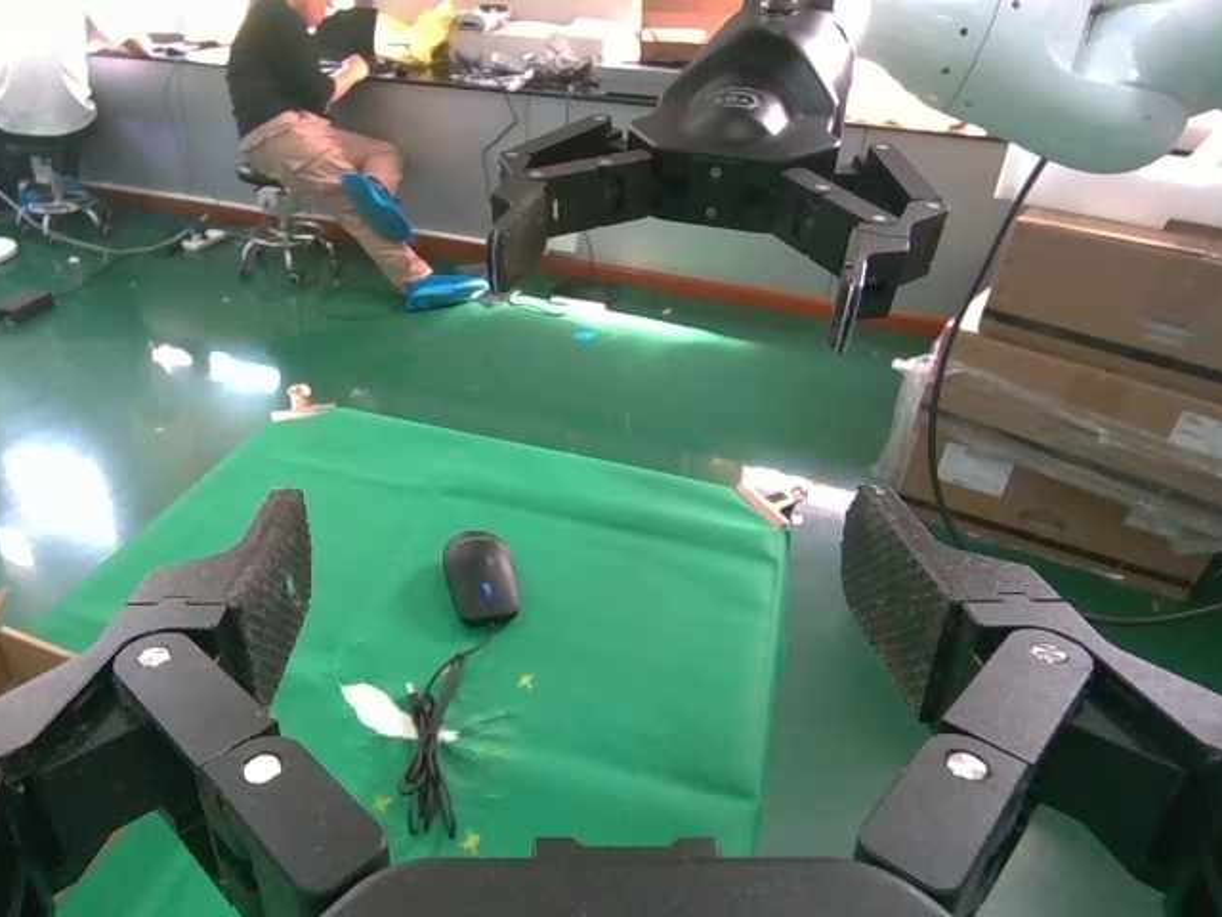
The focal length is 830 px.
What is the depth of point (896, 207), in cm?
29.6
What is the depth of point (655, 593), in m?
0.778
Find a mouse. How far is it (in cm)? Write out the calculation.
Pixel: (482, 575)
Edges: (446, 586), (515, 570)
Span in pixels = √((515 − 446)² + (586 − 570)²) = 71 px
Physical span ≈ 6.3 cm
Depth = focal length × physical span ÷ span in pixels = 830 × 6.3 ÷ 71 = 73.6 cm
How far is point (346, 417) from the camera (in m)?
1.019
